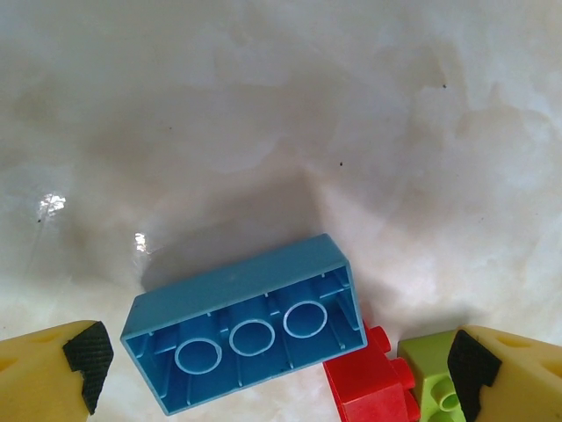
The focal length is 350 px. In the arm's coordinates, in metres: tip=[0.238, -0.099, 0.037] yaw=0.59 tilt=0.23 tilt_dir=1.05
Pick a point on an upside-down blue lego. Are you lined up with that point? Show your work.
Upside-down blue lego: pixel (246, 329)
Where the gripper would land: (273, 326)
Offset right in the image ~ -0.008 m
Offset up in the image ~ -0.004 m
Image right, in the arm's axes = (cos(yaw), sin(yaw)) = (cos(0.59), sin(0.59)) = (0.831, 0.556)
Image up, in the arm's axes = (-sin(yaw), cos(yaw)) = (-0.556, 0.831)
Move = offset right * image right + offset up * image up = -0.008 * (0.831, 0.556) + (-0.004) * (-0.556, 0.831) = (-0.004, -0.008) m
Target = tip + move = (0.238, -0.099) + (-0.004, -0.008) = (0.234, -0.107) m
Length of the move = sqrt((-0.004)**2 + (-0.008)**2) = 0.009 m
Lined up (within 0.02 m)? 0.009 < 0.02, so yes
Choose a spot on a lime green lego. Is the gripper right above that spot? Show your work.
Lime green lego: pixel (430, 387)
Where the gripper would land: (273, 326)
Offset right in the image ~ 0.058 m
Offset up in the image ~ -0.038 m
Image right, in the arm's axes = (cos(yaw), sin(yaw)) = (cos(0.59), sin(0.59)) = (0.831, 0.556)
Image up, in the arm's axes = (-sin(yaw), cos(yaw)) = (-0.556, 0.831)
Move = offset right * image right + offset up * image up = 0.058 * (0.831, 0.556) + (-0.038) * (-0.556, 0.831) = (0.069, 0.001) m
Target = tip + move = (0.238, -0.099) + (0.069, 0.001) = (0.307, -0.098) m
Length of the move = sqrt(0.069**2 + 0.001**2) = 0.069 m
Lined up (within 0.02 m)? 0.069 >= 0.02, so no
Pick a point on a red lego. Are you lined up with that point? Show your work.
Red lego: pixel (373, 387)
Where the gripper would land: (273, 326)
Offset right in the image ~ 0.029 m
Offset up in the image ~ -0.021 m
Image right, in the arm's axes = (cos(yaw), sin(yaw)) = (cos(0.59), sin(0.59)) = (0.831, 0.556)
Image up, in the arm's axes = (-sin(yaw), cos(yaw)) = (-0.556, 0.831)
Move = offset right * image right + offset up * image up = 0.029 * (0.831, 0.556) + (-0.021) * (-0.556, 0.831) = (0.036, -0.001) m
Target = tip + move = (0.238, -0.099) + (0.036, -0.001) = (0.274, -0.100) m
Length of the move = sqrt(0.036**2 + (-0.001)**2) = 0.036 m
Lined up (within 0.02 m)? 0.036 >= 0.02, so no
